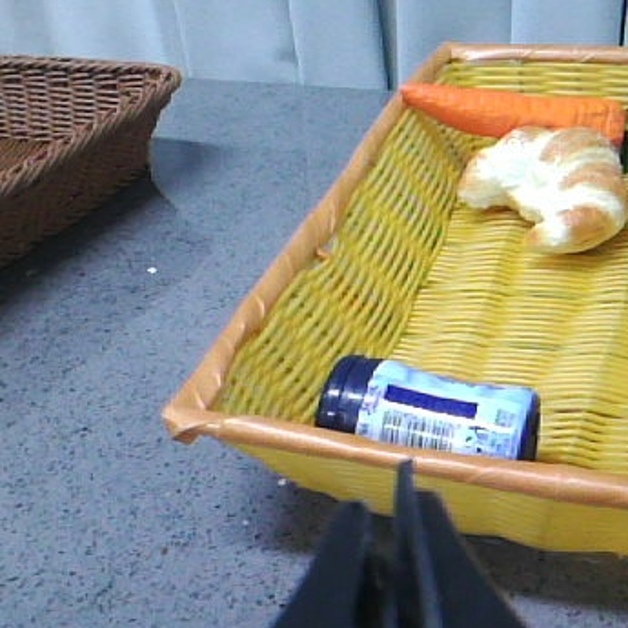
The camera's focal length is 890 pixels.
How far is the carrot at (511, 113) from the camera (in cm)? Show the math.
Real size ≈ 13.1 cm
Endpoints: (407, 105), (624, 123)
Apparent size = √((624 − 407)² + (123 − 105)²) = 218 px
Depth = focal length × real size / apparent size = 890 × 13.1 / 218 = 53.5 cm
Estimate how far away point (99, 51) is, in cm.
88.1
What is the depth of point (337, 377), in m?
0.340
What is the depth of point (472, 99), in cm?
53.1
